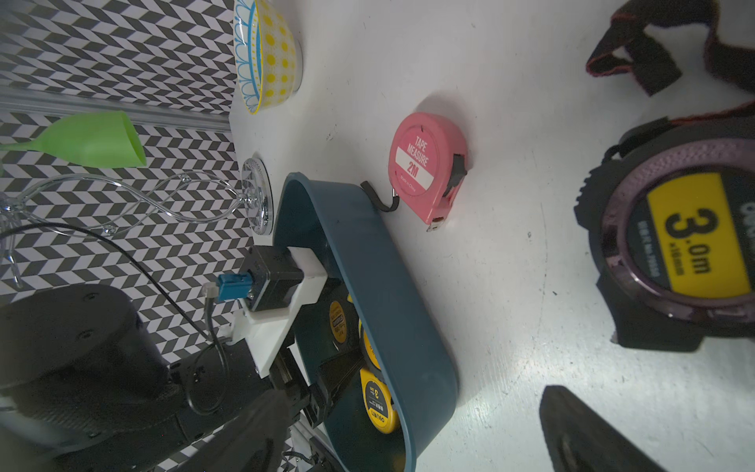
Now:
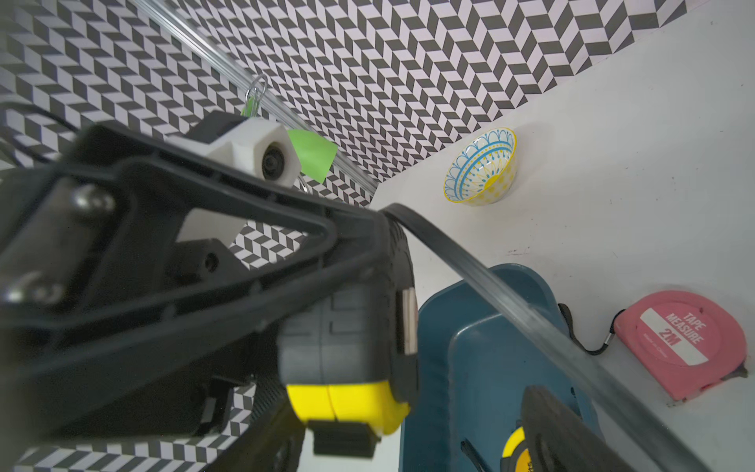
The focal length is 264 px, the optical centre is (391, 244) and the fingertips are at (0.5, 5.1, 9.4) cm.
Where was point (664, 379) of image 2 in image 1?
[419, 211]
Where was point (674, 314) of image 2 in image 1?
[410, 144]
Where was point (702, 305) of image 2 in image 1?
[421, 122]
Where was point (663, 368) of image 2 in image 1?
[416, 201]
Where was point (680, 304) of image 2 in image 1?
[410, 131]
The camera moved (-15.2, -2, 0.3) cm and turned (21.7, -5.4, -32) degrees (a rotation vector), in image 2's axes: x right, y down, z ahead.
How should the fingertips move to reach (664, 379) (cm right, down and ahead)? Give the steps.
Same point in image 1: (419, 211)
Lens distortion: small
Corrected for the turn = (419, 211) rotated by (-21.7, 5.4, 32) degrees = (431, 336)
Shift in x = 431 - 664 = -233 px
Pixels from centre = 431 - 391 = 40 px
Depth = (focal length * move right - pixels from centre * move ahead) / shift = (264 * (-15.2) - 40 * 0.3) / (-233) = (-4012.8 - 12) / (-233) = -4024.8 / (-233) = 17.3 cm
Right of the camera ~ 17.9 cm
Down from the camera ~ 8.3 cm
From the fingertips = (right, down, depth) - fingertips = (17.9, 8.3, 17.3) - (0.5, 5.1, 9.4) = (17.4, 3.2, 7.9) cm
If I closed now, would that point be between the fingertips? no
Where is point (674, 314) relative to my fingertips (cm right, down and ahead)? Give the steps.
Same point in image 1: (410, 144)
Lens distortion: small
Corrected for the turn = (410, 144) rotated by (-21.7, 5.4, 32) degrees = (454, 273)
Shift in x = 454 - 674 = -220 px
Pixels from centre = 454 - 391 = 63 px
Depth = (focal length * move right - pixels from centre * move ahead) / shift = (264 * (-15.2) - 63 * 0.3) / (-220) = (-4012.8 - 18.9) / (-220) = -4031.7 / (-220) = 18.3 cm
Right of the camera ~ 19.7 cm
Down from the camera ~ 4.5 cm
From the fingertips = (right, down, depth) - fingertips = (19.7, 4.5, 18.3) - (0.5, 5.1, 9.4) = (19.2, -0.6, 8.9) cm
If I closed now, would that point be between the fingertips? no
